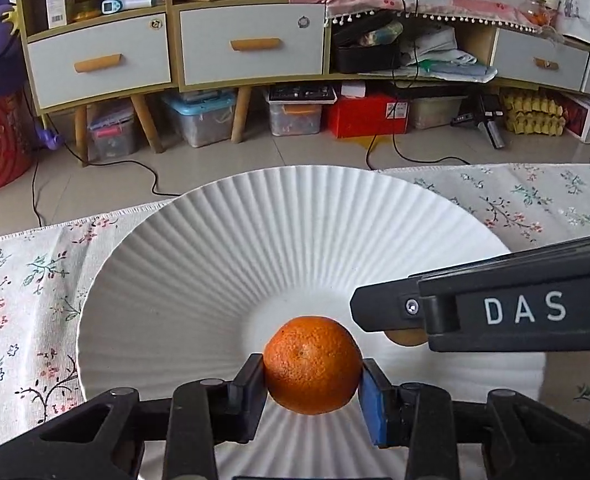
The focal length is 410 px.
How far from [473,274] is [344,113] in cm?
109.5

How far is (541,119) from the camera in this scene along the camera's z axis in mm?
1275

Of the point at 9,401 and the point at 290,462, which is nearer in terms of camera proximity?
the point at 290,462

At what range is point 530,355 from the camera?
146 mm

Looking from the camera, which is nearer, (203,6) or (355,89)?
(203,6)

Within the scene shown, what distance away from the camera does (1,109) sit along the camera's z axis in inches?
35.68

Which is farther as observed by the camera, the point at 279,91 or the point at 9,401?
the point at 279,91

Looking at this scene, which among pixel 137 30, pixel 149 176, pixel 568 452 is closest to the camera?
pixel 568 452

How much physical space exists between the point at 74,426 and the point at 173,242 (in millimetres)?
152

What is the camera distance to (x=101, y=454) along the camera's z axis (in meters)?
0.061

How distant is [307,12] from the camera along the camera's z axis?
2.999 feet

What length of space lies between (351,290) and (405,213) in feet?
0.184

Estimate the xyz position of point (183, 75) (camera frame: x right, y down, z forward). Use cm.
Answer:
(-27.9, -41.2, 94.7)

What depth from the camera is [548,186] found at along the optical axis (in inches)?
13.54

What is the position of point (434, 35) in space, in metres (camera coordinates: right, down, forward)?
(0.403, -0.615, 1.067)

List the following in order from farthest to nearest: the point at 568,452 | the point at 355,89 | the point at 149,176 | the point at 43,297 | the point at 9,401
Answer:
the point at 355,89 > the point at 149,176 > the point at 43,297 > the point at 9,401 > the point at 568,452

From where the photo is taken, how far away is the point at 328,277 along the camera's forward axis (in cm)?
22.8

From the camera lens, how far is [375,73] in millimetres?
1048

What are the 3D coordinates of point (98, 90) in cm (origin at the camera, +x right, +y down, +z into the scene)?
(-49.2, -38.0, 90.1)

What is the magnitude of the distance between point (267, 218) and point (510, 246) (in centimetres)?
17.8

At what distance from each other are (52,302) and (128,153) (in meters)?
0.952

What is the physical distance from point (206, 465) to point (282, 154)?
3.462 feet

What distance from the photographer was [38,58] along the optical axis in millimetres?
797
